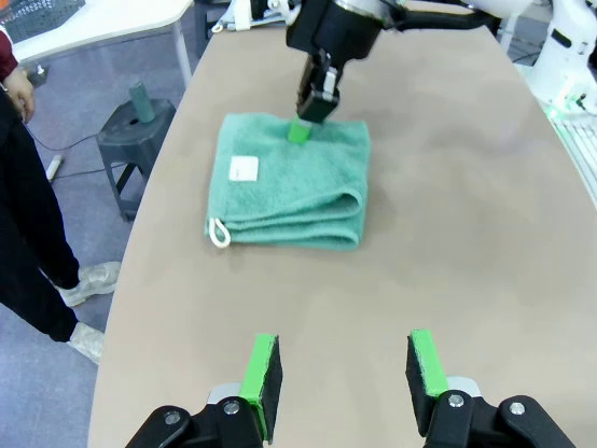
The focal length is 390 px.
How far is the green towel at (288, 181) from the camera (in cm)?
44.8
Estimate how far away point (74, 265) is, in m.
1.165
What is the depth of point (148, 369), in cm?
32.5
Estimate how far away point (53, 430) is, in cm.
100.5
